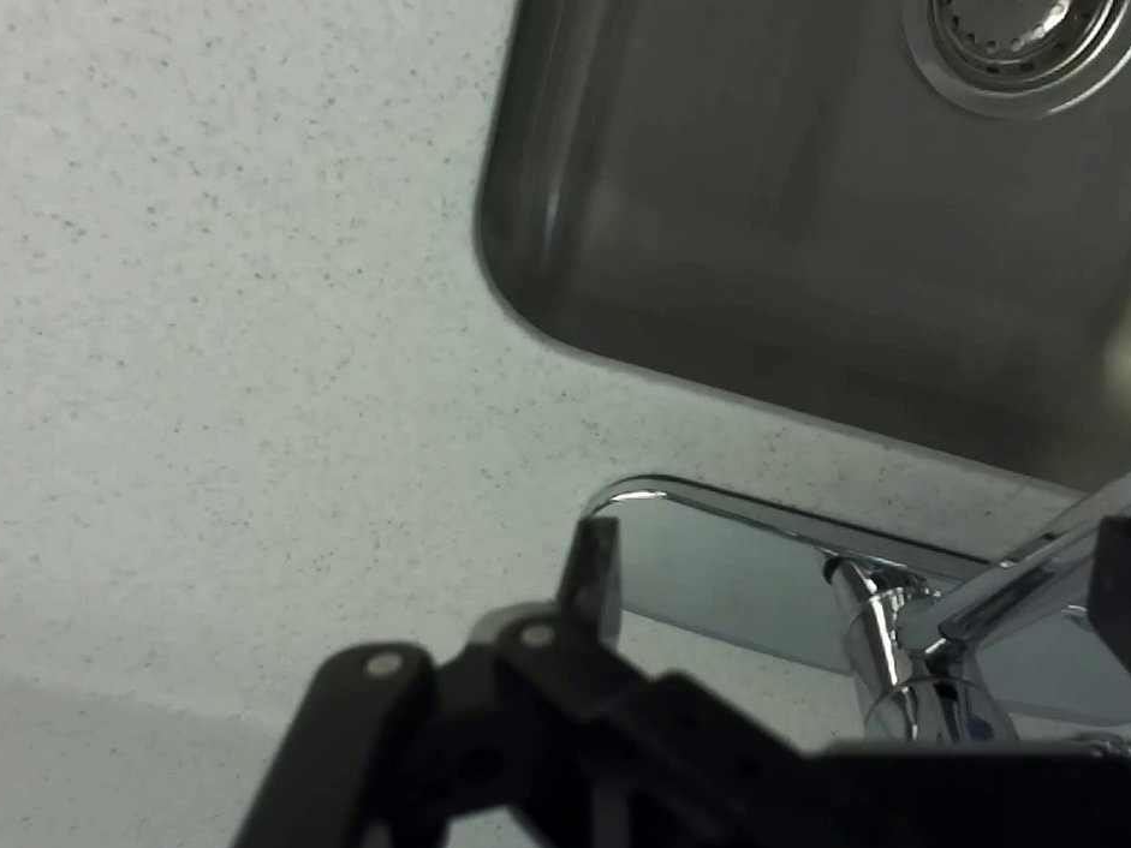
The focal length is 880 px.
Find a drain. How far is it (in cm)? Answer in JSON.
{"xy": [1016, 58], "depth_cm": 41.3}
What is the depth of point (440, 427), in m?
0.31
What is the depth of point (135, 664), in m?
0.36
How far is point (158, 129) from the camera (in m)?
0.26
